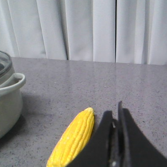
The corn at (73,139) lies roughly 26.5cm from the fingertips.
